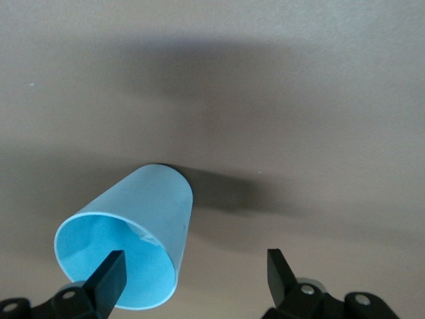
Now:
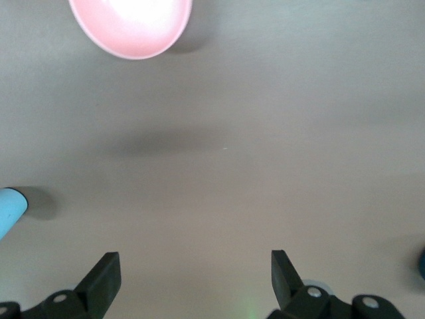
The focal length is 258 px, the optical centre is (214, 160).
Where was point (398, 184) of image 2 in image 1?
[356, 240]
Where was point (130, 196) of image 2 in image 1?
out of view
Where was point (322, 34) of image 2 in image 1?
out of view
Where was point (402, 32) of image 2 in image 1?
out of view
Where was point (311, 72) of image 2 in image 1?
out of view
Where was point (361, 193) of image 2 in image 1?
[283, 239]
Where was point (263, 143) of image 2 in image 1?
[101, 89]
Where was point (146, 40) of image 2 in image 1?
out of view
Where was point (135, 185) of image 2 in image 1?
out of view
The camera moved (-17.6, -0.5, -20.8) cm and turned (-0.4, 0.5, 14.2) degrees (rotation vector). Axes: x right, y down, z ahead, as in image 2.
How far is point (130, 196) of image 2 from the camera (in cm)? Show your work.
Match in image 1: out of view, so can't triangulate
Depth by eye ≈ 46.1 cm
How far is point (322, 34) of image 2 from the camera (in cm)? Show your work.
Match in image 1: out of view, so can't triangulate
Depth by eye ≈ 33.0 cm
